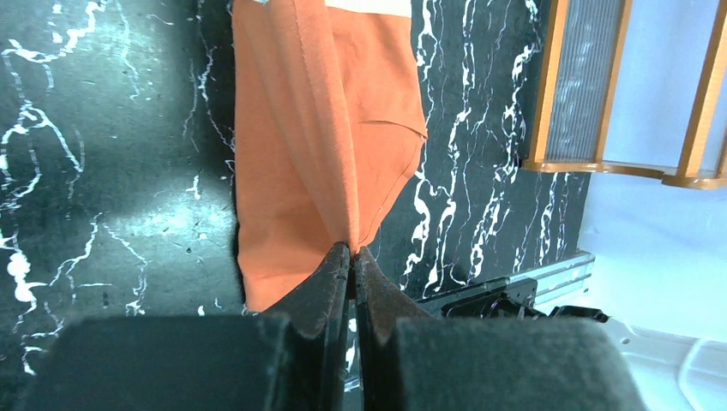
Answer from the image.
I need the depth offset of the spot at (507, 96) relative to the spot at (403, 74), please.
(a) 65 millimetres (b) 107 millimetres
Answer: (b) 107 millimetres
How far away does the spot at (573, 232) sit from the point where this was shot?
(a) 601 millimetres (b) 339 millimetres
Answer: (a) 601 millimetres
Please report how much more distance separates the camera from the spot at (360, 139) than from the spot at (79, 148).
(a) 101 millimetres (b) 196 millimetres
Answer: (a) 101 millimetres
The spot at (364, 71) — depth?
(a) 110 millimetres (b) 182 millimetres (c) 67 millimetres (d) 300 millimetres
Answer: (d) 300 millimetres
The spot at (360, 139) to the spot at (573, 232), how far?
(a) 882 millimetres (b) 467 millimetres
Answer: (b) 467 millimetres
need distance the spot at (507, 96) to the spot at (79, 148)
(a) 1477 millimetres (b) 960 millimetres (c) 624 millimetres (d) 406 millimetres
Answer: (d) 406 millimetres
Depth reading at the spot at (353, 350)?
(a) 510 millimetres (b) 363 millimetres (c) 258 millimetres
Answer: (b) 363 millimetres
